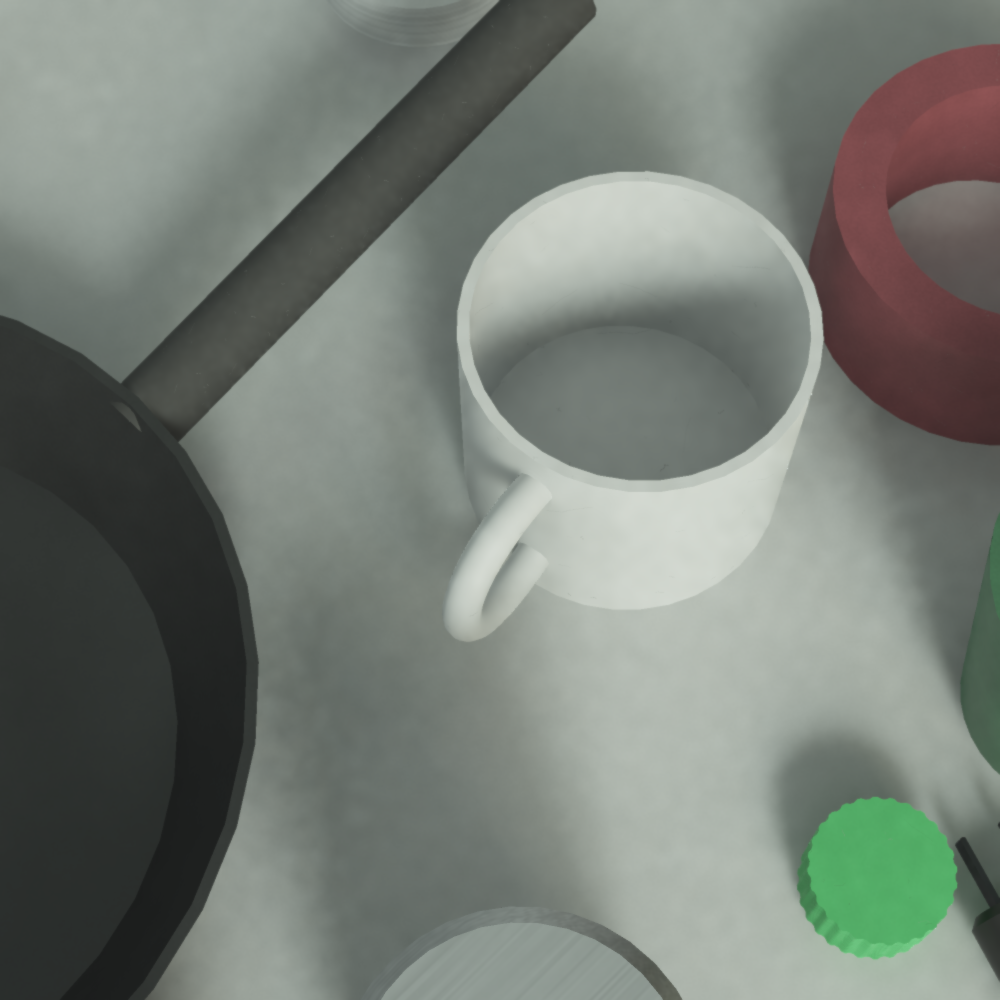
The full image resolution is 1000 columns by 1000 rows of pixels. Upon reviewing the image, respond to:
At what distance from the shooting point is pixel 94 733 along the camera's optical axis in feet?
1.622

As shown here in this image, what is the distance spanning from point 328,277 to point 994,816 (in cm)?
22.9

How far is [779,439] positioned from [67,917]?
0.715 ft

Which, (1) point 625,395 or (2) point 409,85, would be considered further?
(2) point 409,85

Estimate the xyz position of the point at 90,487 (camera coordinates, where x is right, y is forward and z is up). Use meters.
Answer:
(-0.114, 0.512, 0.003)

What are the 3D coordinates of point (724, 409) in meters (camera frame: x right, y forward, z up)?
(0.065, 0.532, 0.026)

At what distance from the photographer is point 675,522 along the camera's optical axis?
45.8cm

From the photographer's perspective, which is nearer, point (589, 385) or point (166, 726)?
point (166, 726)

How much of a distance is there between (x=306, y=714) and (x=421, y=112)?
0.166 meters

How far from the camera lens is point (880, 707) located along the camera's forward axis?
1.641 ft

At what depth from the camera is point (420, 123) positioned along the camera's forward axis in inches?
19.71

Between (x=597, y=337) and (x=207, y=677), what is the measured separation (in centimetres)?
15.4

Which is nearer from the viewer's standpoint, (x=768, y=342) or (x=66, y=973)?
(x=66, y=973)

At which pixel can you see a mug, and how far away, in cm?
(626, 387), 53.6 cm

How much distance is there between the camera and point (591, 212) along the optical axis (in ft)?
1.594

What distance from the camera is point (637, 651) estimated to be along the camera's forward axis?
50.7cm

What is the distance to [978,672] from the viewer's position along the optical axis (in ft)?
1.506

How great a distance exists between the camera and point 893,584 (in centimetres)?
51.5
